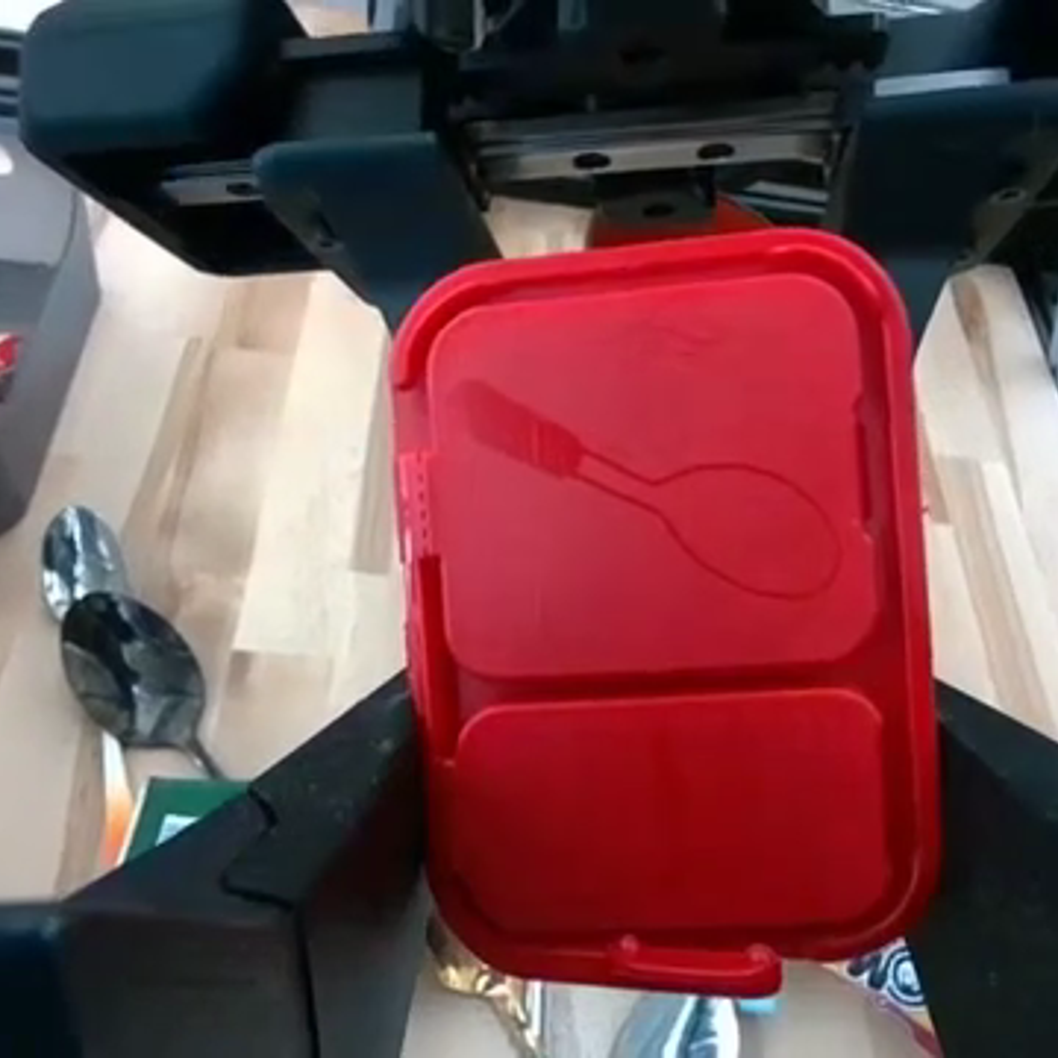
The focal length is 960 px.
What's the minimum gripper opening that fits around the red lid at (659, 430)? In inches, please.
1.8 in
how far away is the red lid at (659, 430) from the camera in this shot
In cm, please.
8.3 cm
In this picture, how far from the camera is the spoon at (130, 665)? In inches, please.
14.5 in
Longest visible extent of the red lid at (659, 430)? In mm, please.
65 mm
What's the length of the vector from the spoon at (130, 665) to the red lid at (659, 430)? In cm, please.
34.1 cm
